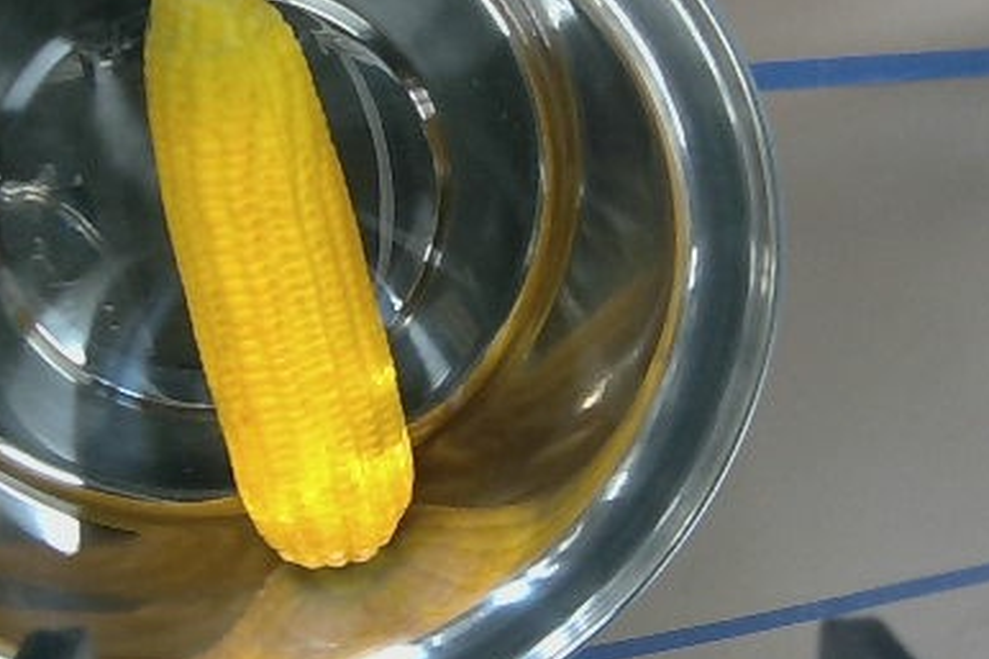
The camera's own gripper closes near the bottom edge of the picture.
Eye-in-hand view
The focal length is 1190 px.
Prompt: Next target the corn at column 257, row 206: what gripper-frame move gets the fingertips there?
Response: Left 3.5 cm; up 4.9 cm; forward 13.0 cm

